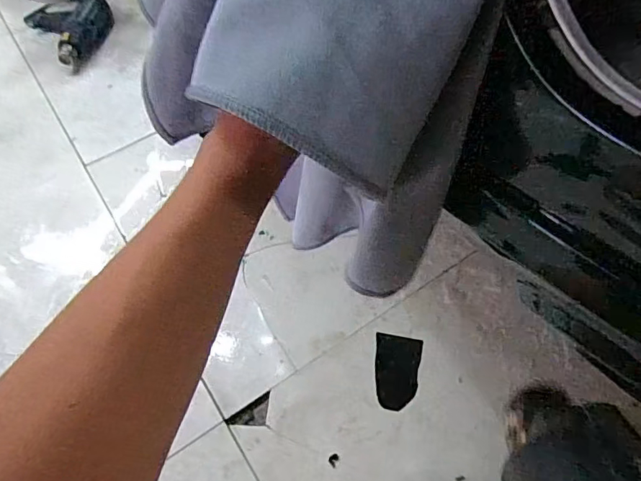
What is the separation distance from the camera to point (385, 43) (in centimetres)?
16.8

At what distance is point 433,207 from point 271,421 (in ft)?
1.621

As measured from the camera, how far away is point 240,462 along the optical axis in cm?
63.1

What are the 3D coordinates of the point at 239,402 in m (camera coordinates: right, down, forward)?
(-0.112, 0.224, 0.681)

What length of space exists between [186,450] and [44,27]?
1129 millimetres

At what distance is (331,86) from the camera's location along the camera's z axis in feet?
0.550

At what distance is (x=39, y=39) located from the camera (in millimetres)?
1235

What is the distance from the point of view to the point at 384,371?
69.9cm

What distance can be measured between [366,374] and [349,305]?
4.28 inches

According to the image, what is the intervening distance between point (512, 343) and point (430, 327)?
0.376 ft

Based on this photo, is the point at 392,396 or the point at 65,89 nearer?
the point at 392,396

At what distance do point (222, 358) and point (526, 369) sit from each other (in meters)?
0.424

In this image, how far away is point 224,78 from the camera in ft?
0.565

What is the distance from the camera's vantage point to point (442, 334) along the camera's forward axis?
0.723 meters

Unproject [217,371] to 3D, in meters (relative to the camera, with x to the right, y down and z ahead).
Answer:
(-0.146, 0.187, 0.703)

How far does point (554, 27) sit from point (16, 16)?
159.0 cm

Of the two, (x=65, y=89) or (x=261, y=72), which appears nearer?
(x=261, y=72)

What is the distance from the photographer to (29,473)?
0.166 meters

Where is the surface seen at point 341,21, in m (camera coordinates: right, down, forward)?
(0.007, -0.073, 0.165)

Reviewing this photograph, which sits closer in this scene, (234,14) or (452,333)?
(234,14)

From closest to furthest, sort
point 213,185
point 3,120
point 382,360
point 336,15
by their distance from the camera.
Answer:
point 336,15
point 213,185
point 382,360
point 3,120

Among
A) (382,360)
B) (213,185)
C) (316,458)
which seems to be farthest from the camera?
(382,360)

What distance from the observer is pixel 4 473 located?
0.163m
